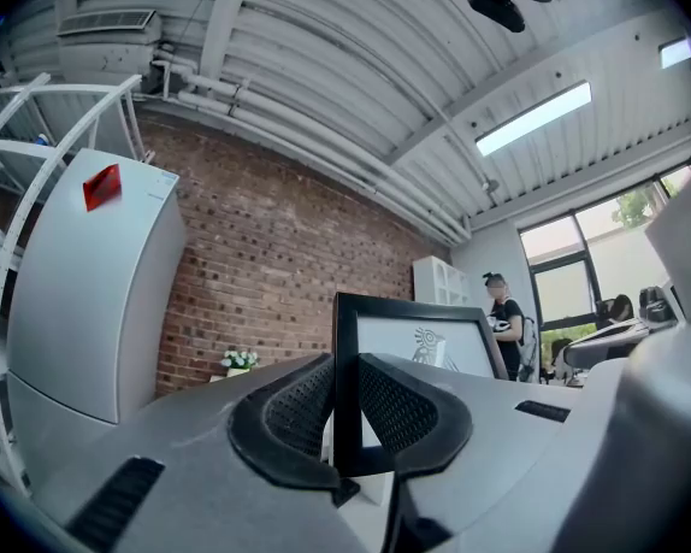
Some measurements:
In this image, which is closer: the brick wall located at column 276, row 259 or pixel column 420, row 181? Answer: brick wall located at column 276, row 259
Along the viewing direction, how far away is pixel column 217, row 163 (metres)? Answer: 1.06
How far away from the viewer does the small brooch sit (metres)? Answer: no small brooch in this image
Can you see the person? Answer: yes
